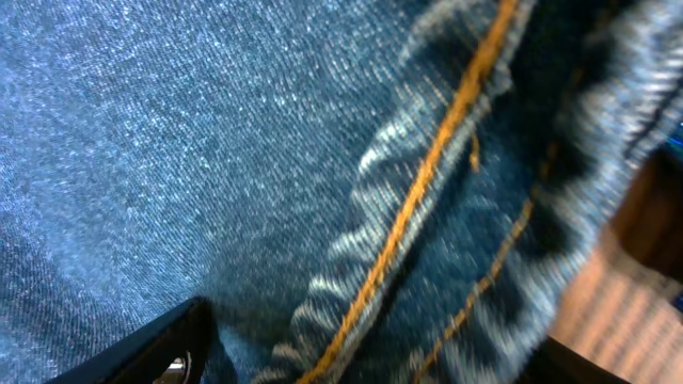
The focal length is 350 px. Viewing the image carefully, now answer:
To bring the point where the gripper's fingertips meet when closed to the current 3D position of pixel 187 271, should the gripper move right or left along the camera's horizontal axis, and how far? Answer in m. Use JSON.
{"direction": "left", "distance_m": 0.040}

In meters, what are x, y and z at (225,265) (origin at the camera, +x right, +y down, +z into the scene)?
(-0.029, 0.019, 0.088)

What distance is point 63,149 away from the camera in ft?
0.331

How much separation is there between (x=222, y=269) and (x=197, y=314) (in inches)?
0.49

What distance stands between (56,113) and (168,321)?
0.072 metres

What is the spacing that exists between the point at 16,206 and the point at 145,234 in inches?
2.17

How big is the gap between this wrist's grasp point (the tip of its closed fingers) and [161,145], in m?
0.065

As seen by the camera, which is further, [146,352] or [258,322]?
[258,322]

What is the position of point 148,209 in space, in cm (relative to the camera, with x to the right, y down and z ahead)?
(-5.1, 0.5, 9.2)

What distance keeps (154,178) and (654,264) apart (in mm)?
122

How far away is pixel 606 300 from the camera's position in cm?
8.4

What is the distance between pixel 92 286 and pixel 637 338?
0.147 metres

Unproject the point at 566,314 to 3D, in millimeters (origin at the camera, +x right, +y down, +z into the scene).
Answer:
(59, 32, 89)

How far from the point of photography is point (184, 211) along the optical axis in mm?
89

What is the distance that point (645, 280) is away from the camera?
79 mm

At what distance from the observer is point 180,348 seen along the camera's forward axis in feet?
0.257

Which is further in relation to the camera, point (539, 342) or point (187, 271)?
point (187, 271)

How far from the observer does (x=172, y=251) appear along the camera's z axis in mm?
92

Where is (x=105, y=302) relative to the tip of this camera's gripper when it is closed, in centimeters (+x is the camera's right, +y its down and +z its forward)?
(-6.8, -0.2, 0.5)

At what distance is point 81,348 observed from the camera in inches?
4.11

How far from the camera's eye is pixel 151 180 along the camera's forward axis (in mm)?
91

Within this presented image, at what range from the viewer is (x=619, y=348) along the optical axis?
0.280 feet

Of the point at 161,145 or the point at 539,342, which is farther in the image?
the point at 161,145

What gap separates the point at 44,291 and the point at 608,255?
0.527 ft
